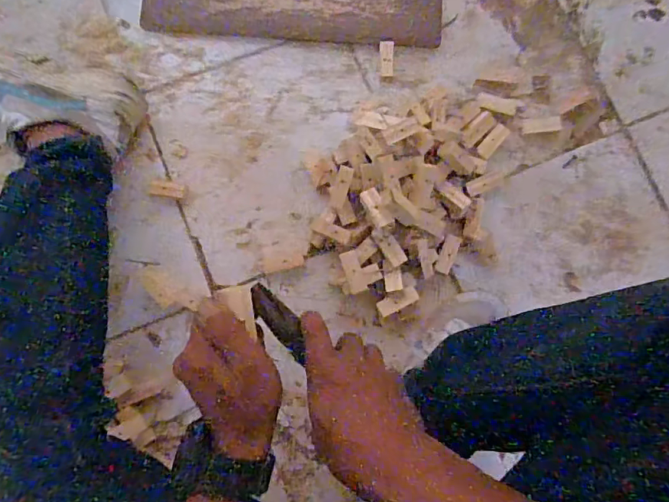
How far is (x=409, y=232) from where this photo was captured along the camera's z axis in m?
0.580

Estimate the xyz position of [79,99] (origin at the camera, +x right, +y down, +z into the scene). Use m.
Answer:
(-0.301, -0.179, 0.555)

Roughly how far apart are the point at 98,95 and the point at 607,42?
68.5cm

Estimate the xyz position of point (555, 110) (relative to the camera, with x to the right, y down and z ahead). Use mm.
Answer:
(302, -192, 636)

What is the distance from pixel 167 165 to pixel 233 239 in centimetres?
13.6

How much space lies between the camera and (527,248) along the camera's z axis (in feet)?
2.059

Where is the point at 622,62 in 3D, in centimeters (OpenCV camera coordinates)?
(40.3, -26.4, 64.7)

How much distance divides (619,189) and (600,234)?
6.7cm

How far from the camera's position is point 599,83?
25.01 inches

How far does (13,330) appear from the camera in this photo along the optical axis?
1.392 feet

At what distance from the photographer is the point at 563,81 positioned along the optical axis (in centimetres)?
64.0

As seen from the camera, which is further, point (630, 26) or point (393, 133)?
point (630, 26)

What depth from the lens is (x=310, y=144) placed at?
642 mm

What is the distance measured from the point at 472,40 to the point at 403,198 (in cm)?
27.1

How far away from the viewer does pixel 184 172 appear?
638mm

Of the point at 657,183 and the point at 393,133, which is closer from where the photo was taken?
the point at 393,133

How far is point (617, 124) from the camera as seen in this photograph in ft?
2.070

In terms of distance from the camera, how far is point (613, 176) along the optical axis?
0.629 metres

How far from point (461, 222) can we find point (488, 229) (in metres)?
0.045

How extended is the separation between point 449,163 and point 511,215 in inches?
4.61
